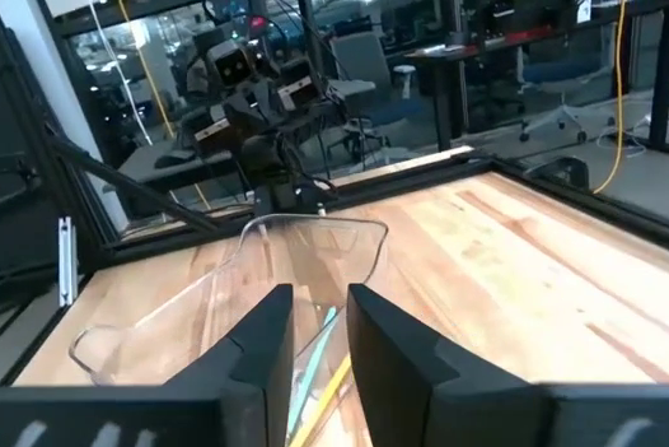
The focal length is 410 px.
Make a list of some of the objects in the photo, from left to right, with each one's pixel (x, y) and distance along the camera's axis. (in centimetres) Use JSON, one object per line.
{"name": "teal stick", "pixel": [296, 405], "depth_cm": 34.6}
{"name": "clear plastic container", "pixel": [319, 256], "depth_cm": 58.3}
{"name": "gray office chair", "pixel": [360, 56], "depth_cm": 342.3}
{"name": "gray office chair", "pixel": [562, 77], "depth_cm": 334.6}

